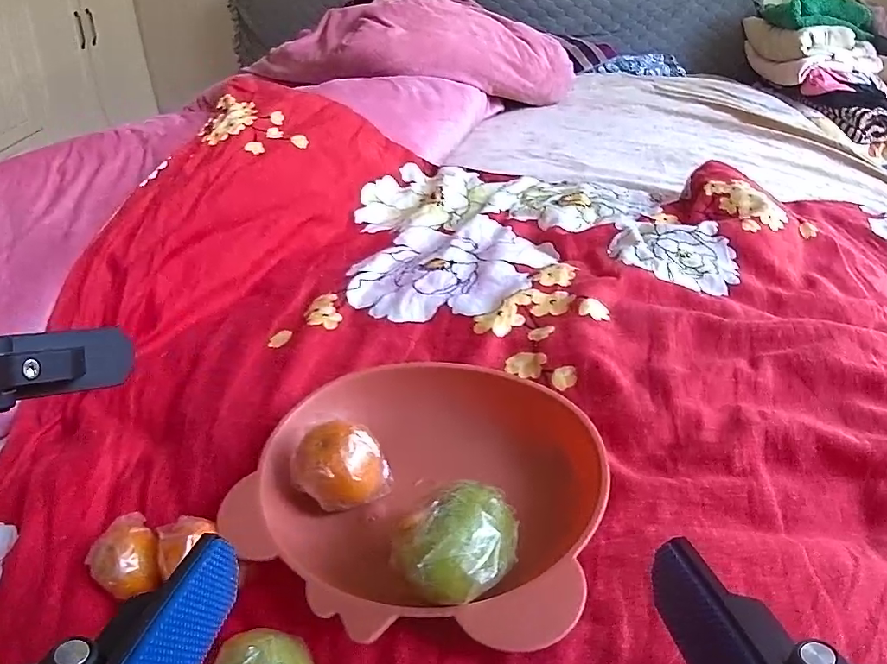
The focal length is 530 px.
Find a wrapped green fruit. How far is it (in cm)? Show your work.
Pixel: (457, 542)
Endpoints: (426, 502), (494, 586)
Span in pixels = sqrt((494 - 426)**2 + (586 - 502)**2) = 108 px
Real span ~ 3.9 cm
Distance = focal length * real span / span in pixels = 530 * 3.9 / 108 = 19.1 cm
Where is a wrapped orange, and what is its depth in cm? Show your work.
Pixel: (338, 464)
Endpoints: (315, 424), (357, 507)
Span in pixels = sqrt((357 - 315)**2 + (507 - 424)**2) = 93 px
Real span ~ 4.2 cm
Distance = focal length * real span / span in pixels = 530 * 4.2 / 93 = 23.9 cm
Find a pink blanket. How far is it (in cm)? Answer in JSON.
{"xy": [43, 235], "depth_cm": 35.0}
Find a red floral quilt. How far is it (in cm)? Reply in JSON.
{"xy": [752, 450], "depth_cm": 21.7}
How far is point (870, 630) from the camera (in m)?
0.13
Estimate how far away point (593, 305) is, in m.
0.31
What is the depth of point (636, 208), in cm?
47.6
